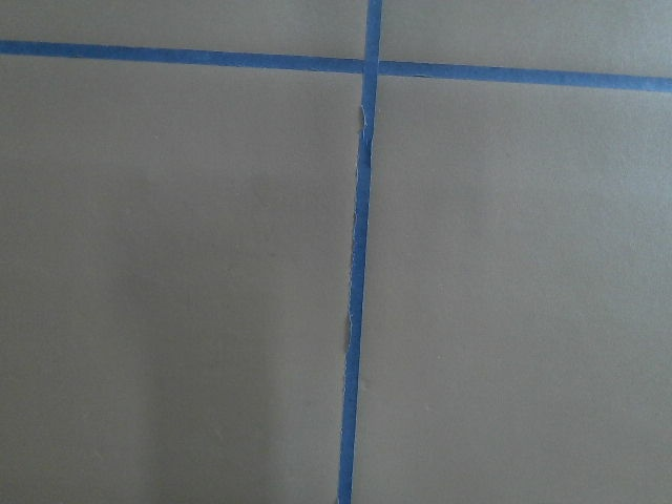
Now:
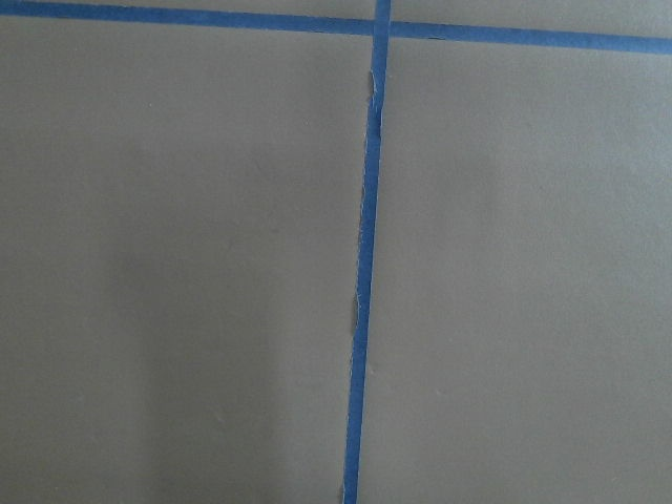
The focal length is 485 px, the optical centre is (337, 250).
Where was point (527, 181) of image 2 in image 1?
[508, 207]
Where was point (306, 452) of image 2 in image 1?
[301, 466]
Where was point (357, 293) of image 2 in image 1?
[349, 313]
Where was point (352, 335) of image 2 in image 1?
[345, 353]
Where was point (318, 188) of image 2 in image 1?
[312, 214]
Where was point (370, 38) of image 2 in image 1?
[360, 76]
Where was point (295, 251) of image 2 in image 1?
[291, 273]
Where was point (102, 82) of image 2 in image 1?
[110, 116]
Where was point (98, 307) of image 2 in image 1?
[103, 327]
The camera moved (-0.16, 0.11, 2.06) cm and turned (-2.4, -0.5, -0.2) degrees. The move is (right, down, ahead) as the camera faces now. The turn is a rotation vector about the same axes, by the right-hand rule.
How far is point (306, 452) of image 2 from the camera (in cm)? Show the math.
Match in image 1: (301, 466)
Lens distortion: small
Corrected for the turn = (301, 466) rotated by (2.4, 0.5, 0.2) degrees = (305, 442)
Parallax in y = 442 - 452 = -10 px
Pixels from centre = 442 - 250 = 192 px
Depth = (focal length * move down - pixels from centre * move ahead) / parallax = (485 * 0.11 - 192 * 2.06) / (-10) = (53.35 - 395.52) / (-10) = -342.17 / (-10) = 34.2 cm
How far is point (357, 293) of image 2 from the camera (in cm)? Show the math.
Match in image 1: (349, 313)
Lens distortion: small
Corrected for the turn = (349, 313) rotated by (2.4, 0.5, 0.2) degrees = (353, 293)
Parallax in x = 353 - 357 = -4 px, too small to triangulate
Estimated depth ~ 33.5 cm
